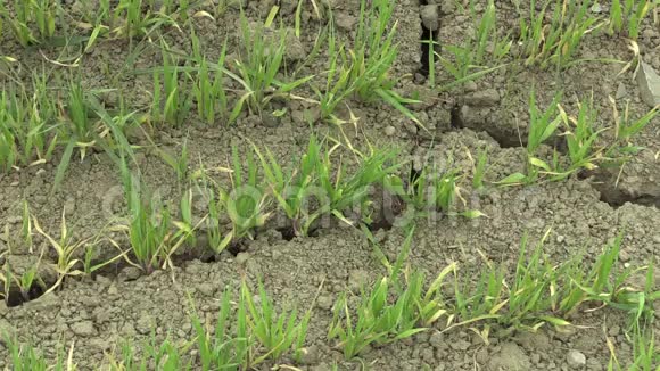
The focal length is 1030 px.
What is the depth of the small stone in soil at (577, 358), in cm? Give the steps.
Opposite edges: (566, 359), (586, 358)
Real size: about 4.2 cm
Apparent size = sqrt((586 - 566)^2 + (359 - 358)^2) = 20 px
Depth = focal length * real size / apparent size = 1030 * 4.2 / 20 = 216.3 cm
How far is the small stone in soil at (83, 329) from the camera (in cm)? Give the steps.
Opposite edges: (70, 329), (95, 327)
Real size: about 5.0 cm
Apparent size = sqrt((95 - 70)^2 + (329 - 327)^2) = 25 px
Depth = focal length * real size / apparent size = 1030 * 5.0 / 25 = 206.0 cm
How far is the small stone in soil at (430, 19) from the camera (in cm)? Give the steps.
Opposite edges: (430, 4), (430, 30)
Real size: about 6.7 cm
Apparent size = 30 - 4 = 26 px
Depth = focal length * real size / apparent size = 1030 * 6.7 / 26 = 265.4 cm
